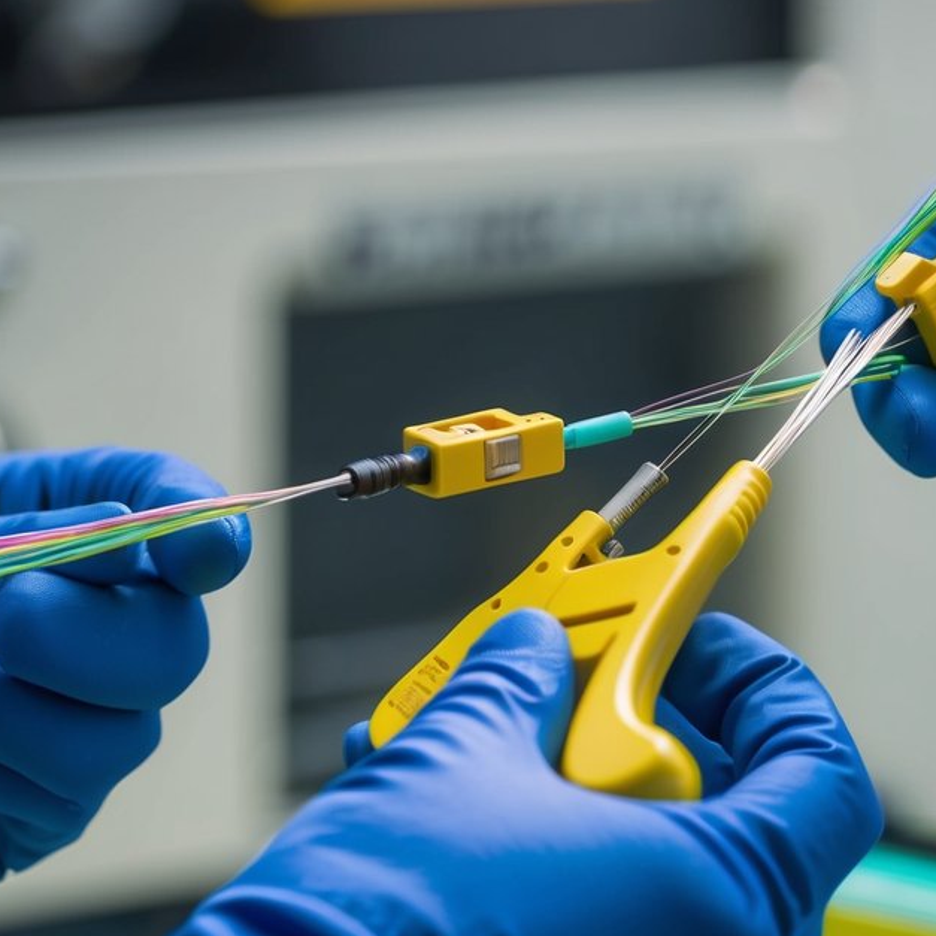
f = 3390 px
What is the depth value of the yellow fiber holder clamp located at (609, 638)?
93.0 centimetres.
Work out how far the surface at (915, 891) is from the camera's viewpoint.
124.2 centimetres.
Find the depth of the surface at (617, 829).
87.0 centimetres.
